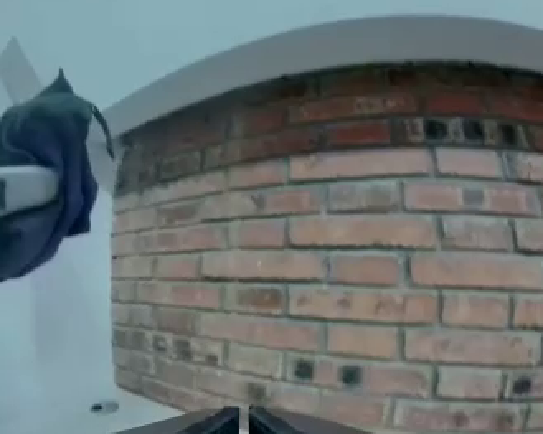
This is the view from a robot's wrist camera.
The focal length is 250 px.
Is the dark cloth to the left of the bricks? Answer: Yes, it is.
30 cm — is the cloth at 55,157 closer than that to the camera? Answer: yes
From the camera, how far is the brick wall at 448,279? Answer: I'd say 32.8 cm.
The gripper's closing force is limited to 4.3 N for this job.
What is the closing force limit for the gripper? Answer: The closing force limit is 4.3 N.
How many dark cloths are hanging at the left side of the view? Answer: There is one dark cloth hanging there.
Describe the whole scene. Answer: A section of reddish brick with pale mortar fills most of the view, with a smooth light-coloured band above it. On the left, a dark blue-grey cloth hangs in front of a pale surface. The dark tips of a gripper show at the bottom edge.
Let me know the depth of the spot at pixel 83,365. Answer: That's 43.0 cm.
